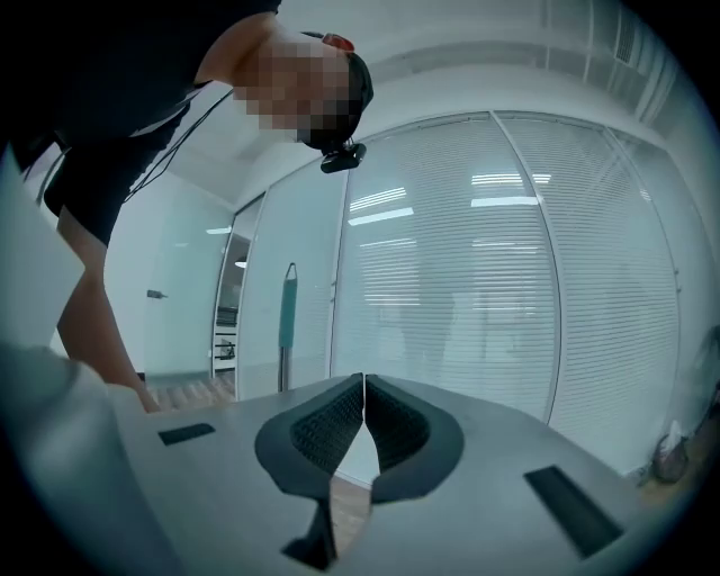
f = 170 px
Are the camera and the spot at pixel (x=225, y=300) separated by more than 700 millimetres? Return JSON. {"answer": true}
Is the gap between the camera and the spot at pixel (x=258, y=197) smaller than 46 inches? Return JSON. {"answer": false}
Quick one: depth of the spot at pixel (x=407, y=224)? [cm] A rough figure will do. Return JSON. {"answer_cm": 76}
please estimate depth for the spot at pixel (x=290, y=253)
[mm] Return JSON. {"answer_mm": 1097}
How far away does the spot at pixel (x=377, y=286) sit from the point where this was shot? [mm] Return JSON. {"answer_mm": 779}
